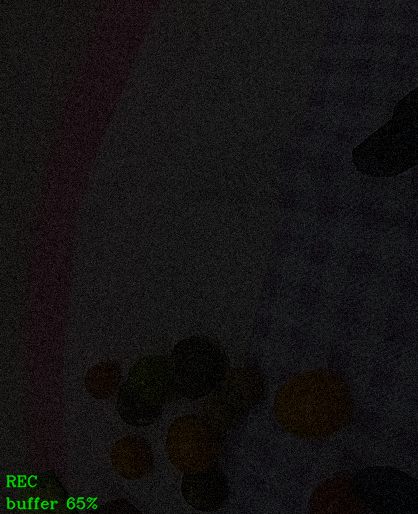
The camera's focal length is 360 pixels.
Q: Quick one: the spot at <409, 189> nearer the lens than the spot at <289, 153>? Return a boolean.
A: True
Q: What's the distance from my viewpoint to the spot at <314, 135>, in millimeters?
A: 193 mm.
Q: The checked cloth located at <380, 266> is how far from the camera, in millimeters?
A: 165 mm.
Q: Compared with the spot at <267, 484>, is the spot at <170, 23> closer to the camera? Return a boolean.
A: False
